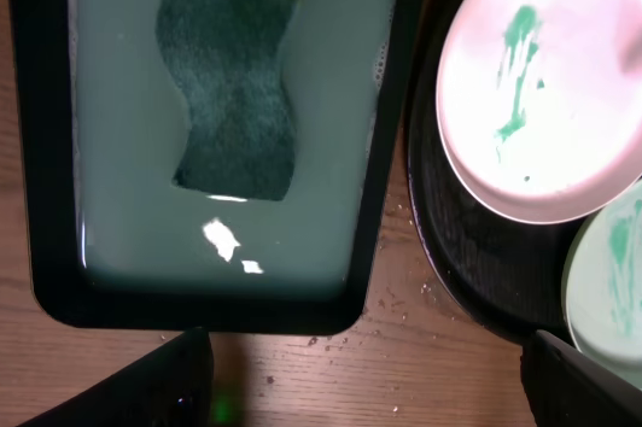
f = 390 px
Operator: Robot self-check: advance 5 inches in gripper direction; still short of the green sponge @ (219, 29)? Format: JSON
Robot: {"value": true}
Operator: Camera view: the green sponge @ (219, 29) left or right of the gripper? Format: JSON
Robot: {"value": "left"}
